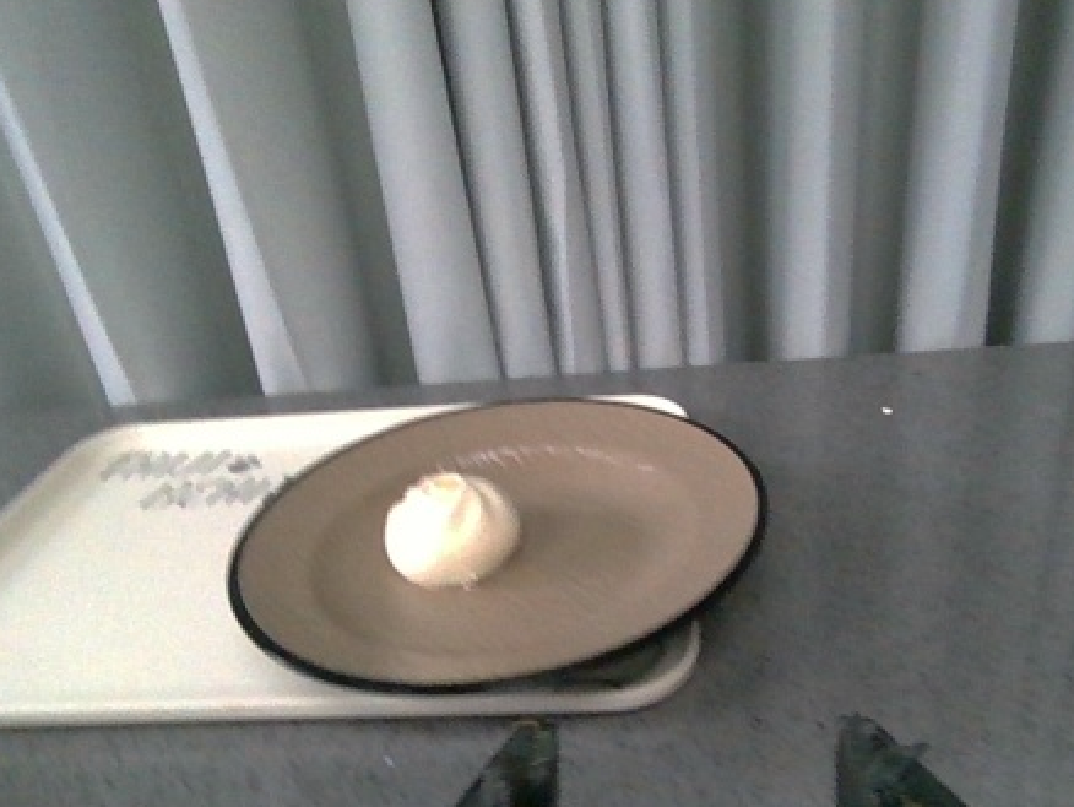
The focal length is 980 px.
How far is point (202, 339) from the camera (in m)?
0.703
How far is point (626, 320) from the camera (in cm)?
65.7
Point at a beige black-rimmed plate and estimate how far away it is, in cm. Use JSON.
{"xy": [638, 501], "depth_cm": 45.9}
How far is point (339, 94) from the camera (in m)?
0.612
